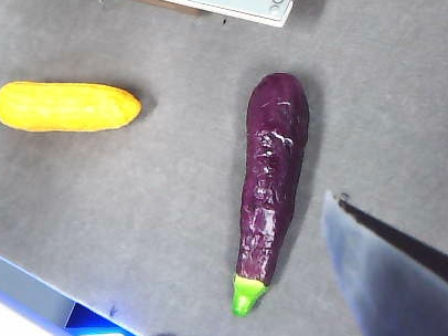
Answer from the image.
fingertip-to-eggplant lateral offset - right 7.6 centimeters
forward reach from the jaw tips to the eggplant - 17.6 centimeters
